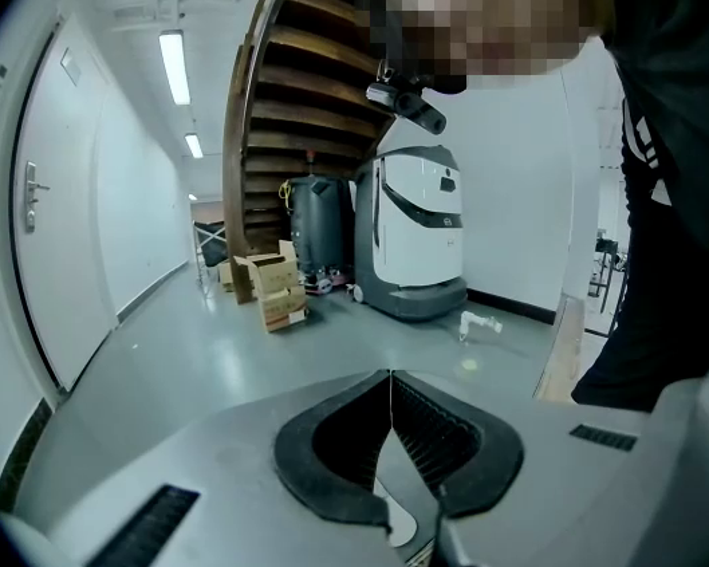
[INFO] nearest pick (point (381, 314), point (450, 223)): point (450, 223)
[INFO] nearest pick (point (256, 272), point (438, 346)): point (438, 346)
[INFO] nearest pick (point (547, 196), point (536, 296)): point (547, 196)
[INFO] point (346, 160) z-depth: 1988 mm
